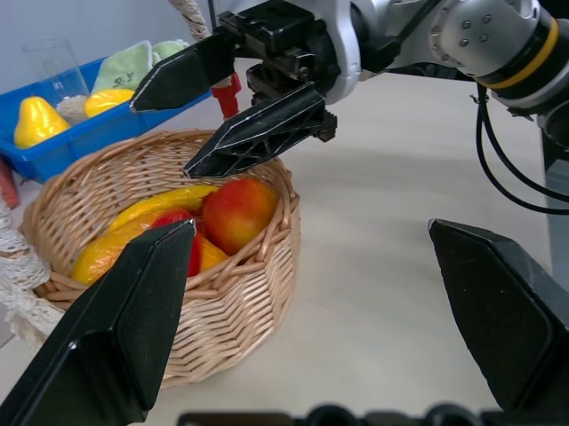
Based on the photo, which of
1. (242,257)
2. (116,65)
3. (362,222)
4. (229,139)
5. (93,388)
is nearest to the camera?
(93,388)

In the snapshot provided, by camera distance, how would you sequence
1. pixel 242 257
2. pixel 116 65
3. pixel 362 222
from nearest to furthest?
pixel 242 257
pixel 362 222
pixel 116 65

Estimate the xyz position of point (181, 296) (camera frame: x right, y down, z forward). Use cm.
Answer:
(-2.6, 2.1, 9.0)

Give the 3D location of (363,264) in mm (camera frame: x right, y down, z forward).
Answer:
(73, 46, 319)

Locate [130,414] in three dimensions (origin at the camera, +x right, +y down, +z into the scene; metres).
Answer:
(-0.029, 0.038, 0.067)

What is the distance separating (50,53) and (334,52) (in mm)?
551

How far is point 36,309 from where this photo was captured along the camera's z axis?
181mm

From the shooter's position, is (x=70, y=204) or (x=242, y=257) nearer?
(x=242, y=257)

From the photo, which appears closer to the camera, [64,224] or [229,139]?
[229,139]

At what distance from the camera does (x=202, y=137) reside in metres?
0.323

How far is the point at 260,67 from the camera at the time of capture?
0.201 metres

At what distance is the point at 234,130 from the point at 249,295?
119 millimetres

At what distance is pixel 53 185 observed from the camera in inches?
10.76

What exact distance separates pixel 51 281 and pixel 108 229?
142 millimetres

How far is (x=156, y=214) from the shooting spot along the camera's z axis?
318mm

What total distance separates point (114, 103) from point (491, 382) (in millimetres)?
577

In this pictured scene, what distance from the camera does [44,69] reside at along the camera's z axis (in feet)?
1.763

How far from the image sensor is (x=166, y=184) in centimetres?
35.1

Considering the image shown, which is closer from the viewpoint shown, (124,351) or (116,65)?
(124,351)

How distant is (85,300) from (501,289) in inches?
3.16

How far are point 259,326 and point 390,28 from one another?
0.211 meters

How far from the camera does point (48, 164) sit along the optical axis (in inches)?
17.63

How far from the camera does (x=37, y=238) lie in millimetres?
250
